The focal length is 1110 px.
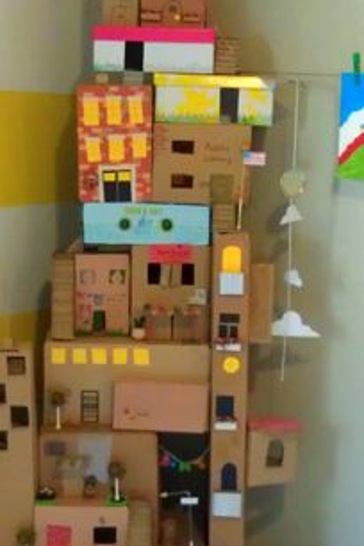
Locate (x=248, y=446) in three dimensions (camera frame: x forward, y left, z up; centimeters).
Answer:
(252, -15, -39)

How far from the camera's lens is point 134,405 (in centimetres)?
246

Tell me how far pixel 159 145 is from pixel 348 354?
668 mm

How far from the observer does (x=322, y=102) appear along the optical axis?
8.53 feet

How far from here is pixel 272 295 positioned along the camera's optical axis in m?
2.50

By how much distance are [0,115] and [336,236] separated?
0.84m

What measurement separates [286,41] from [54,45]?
1.88 ft

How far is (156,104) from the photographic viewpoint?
98.1 inches

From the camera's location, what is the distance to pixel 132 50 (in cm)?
249

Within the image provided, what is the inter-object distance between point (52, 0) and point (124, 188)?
551 millimetres

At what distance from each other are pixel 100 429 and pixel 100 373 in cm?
12

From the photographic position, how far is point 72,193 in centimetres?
284

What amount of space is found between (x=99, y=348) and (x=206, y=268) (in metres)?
0.30

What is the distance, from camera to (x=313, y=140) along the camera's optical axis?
2618mm

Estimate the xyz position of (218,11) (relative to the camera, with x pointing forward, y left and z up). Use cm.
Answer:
(268, -9, 63)

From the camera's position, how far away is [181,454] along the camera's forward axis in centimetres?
266

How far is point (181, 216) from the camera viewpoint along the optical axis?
250cm

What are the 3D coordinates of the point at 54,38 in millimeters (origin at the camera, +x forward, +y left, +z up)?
(2735, 314, 578)
